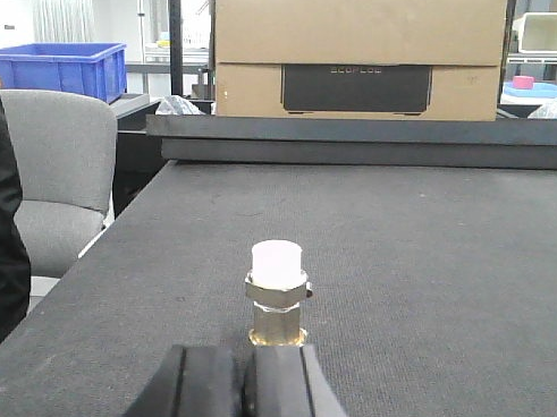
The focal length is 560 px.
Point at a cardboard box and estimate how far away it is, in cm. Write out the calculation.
Location: (311, 49)
Opposite edges: (216, 49), (501, 49)
Size in pixels = 501 - 216 = 285 px
Actual size: about 44.6 cm
Depth = focal length * actual size / size in pixels = 560 * 44.6 / 285 = 87.6 cm
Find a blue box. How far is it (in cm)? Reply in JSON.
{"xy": [90, 69], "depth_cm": 144.5}
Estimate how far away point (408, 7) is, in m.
0.87
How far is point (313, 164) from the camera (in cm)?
92.9
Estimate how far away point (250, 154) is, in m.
0.93
